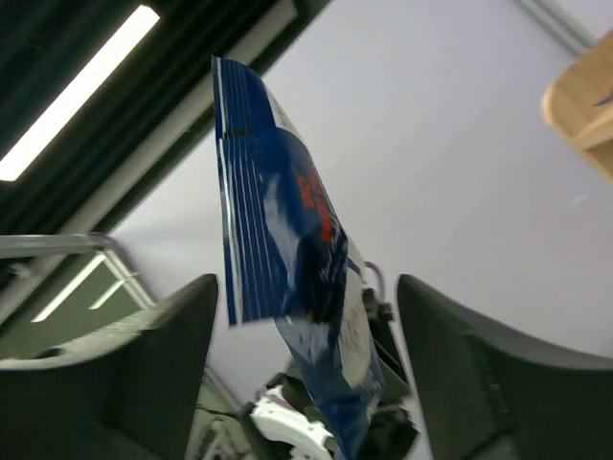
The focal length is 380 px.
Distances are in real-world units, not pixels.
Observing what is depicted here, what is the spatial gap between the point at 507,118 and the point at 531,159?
9.4 centimetres

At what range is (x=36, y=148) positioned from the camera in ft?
6.427

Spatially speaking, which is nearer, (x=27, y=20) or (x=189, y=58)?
(x=27, y=20)

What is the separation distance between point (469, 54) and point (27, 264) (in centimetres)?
347.2

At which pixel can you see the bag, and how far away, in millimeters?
(279, 231), 106 millimeters

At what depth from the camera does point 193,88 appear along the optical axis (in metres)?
2.394

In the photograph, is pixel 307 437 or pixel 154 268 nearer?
pixel 307 437

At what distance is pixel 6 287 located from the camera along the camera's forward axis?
9.804 feet

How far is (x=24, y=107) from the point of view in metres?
1.738

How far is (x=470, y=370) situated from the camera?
0.081 m

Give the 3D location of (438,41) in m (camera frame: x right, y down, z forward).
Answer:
(0.262, -0.394, 0.761)

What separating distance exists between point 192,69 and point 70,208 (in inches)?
49.50

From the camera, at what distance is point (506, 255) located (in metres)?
0.737

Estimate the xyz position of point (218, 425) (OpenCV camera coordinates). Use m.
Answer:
(-0.218, 0.456, 0.886)

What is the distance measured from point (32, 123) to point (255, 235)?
225.4cm

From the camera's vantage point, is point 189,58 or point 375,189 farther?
point 189,58

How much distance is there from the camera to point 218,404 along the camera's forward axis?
87.0cm

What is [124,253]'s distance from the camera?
0.920m
